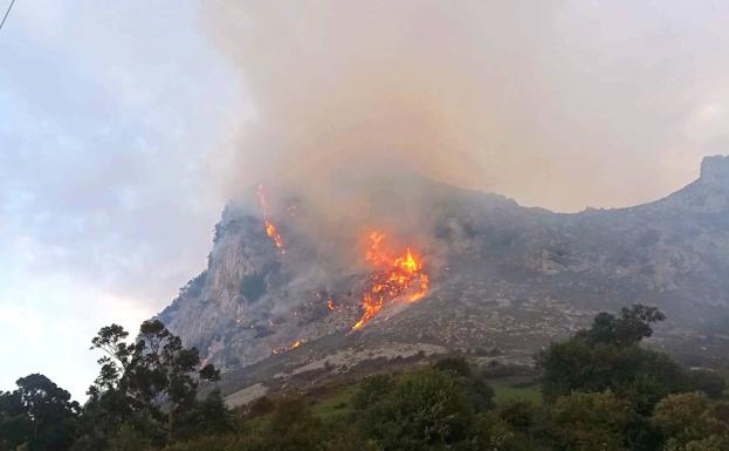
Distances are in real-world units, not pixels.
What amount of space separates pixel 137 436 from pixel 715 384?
71925mm

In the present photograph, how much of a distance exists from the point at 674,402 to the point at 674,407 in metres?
0.68

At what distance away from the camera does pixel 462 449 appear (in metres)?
39.8

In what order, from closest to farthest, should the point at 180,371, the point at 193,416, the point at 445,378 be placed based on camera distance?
the point at 445,378
the point at 193,416
the point at 180,371

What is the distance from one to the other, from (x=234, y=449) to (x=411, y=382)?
49.7 feet

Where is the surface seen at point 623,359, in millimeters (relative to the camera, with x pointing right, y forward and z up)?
(34509, 77188, -17801)

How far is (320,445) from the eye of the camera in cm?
3594

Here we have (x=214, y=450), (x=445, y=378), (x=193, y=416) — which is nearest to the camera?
(x=214, y=450)

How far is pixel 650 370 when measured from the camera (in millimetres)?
74000

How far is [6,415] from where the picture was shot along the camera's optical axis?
260ft

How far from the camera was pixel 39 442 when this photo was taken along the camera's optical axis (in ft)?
259

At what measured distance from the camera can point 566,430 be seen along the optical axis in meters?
48.6

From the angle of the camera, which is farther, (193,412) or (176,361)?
(176,361)

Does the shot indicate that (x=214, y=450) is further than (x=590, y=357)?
No

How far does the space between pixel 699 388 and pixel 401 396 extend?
51.4 metres

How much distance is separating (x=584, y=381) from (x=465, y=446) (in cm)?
4267

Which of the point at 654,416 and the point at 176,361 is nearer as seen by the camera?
the point at 654,416

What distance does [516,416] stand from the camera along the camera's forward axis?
5331 centimetres

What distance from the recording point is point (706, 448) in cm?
4116

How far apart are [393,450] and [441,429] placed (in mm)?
3762

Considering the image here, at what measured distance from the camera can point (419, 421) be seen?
41.5 metres

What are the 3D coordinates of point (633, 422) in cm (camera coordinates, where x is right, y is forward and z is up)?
(2386, 5128, -1743)

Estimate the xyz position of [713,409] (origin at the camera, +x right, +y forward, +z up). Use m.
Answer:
(32.03, 53.12, -16.87)
